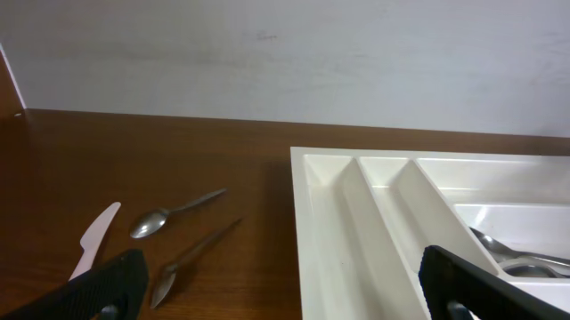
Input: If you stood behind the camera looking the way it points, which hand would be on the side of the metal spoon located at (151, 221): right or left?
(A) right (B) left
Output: B
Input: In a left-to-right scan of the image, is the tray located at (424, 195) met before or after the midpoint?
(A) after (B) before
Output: A
